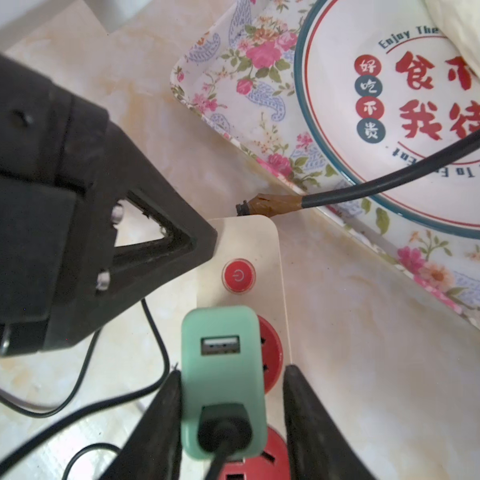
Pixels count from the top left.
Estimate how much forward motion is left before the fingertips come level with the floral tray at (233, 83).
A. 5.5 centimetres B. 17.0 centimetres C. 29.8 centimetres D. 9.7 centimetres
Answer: B
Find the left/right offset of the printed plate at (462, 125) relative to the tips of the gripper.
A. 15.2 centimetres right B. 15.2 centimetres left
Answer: A
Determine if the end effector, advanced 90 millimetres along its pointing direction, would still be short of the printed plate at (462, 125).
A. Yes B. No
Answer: A
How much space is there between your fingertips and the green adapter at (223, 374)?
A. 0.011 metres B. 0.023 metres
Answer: A
